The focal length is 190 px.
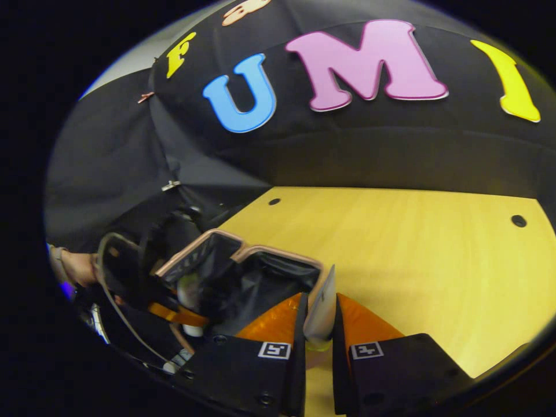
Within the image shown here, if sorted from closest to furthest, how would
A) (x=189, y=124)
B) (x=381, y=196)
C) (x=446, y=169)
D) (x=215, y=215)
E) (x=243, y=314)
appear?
(x=243, y=314) < (x=446, y=169) < (x=381, y=196) < (x=189, y=124) < (x=215, y=215)

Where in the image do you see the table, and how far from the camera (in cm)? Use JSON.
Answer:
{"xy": [408, 255], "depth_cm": 30.3}

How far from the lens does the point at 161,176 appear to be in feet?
2.670

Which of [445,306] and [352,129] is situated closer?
[445,306]

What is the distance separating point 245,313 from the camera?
0.975ft

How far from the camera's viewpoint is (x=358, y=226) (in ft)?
1.453

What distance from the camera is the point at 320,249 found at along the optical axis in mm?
421

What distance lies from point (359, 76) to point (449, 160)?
35.1 centimetres

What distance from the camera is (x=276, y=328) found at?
0.085 meters

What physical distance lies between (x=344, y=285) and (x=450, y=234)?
0.284 m

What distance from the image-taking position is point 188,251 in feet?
1.566

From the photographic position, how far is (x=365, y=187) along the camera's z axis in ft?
1.916

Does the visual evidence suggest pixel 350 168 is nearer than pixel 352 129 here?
No

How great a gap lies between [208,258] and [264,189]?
1.706ft

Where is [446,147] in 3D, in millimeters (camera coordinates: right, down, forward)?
(423, -190, 306)

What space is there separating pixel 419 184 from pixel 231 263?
582mm

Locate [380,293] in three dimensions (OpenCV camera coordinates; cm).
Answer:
(17.7, 17.5, 26.2)

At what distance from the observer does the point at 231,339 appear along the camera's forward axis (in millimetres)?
66
